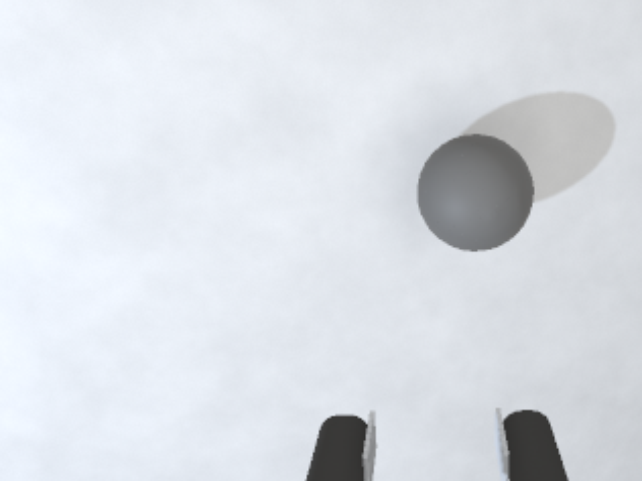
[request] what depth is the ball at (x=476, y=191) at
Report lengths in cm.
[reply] 31.8 cm
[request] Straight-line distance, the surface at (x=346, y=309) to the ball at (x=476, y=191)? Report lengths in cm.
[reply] 13.5 cm
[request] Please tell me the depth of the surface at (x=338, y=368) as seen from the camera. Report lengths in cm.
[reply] 43.2 cm
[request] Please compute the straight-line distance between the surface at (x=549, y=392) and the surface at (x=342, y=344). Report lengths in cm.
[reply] 17.0 cm
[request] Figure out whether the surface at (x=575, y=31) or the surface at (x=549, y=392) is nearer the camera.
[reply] the surface at (x=575, y=31)
